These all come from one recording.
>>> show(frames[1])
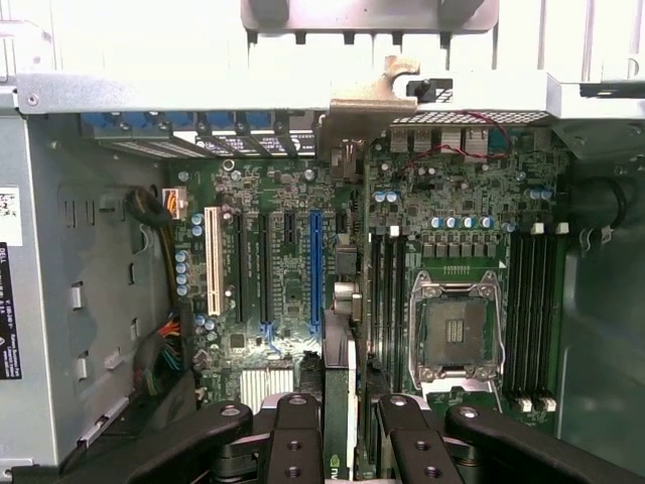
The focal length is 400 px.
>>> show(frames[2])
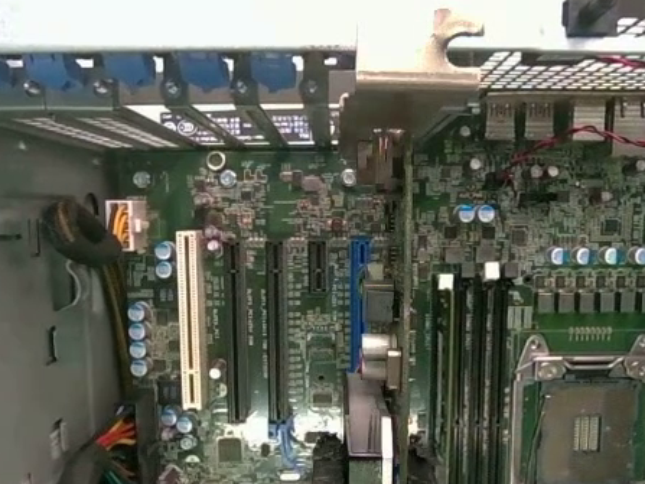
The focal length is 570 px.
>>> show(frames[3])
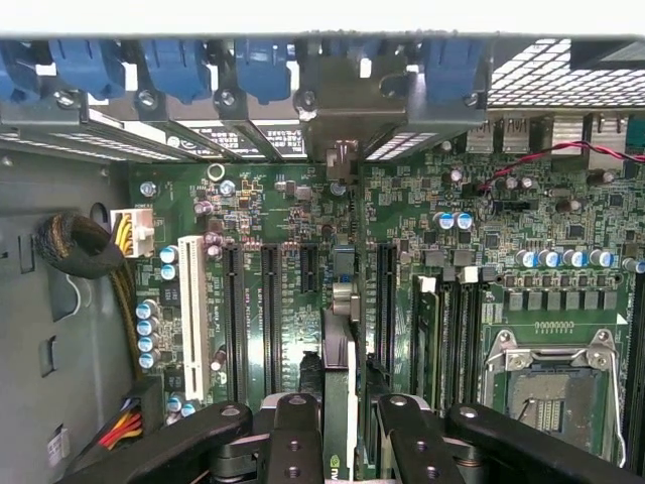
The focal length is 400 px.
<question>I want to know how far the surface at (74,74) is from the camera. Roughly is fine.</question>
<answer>9 cm</answer>
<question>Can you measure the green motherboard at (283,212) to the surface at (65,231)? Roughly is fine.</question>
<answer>10 cm</answer>
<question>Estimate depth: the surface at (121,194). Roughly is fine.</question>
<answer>21 cm</answer>
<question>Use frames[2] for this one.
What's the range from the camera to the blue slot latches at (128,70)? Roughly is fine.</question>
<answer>16 cm</answer>
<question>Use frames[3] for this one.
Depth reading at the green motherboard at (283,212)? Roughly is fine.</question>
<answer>21 cm</answer>
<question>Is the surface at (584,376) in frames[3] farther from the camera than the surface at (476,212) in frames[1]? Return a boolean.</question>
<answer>False</answer>
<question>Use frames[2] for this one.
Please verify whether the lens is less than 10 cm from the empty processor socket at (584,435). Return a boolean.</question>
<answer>False</answer>
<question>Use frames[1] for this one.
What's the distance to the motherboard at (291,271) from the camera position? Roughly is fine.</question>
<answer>32 cm</answer>
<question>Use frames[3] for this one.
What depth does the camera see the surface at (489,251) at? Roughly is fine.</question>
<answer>21 cm</answer>
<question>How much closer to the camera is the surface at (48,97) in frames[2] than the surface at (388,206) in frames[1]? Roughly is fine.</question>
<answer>15 cm</answer>
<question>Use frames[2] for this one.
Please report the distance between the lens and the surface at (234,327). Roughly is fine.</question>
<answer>28 cm</answer>
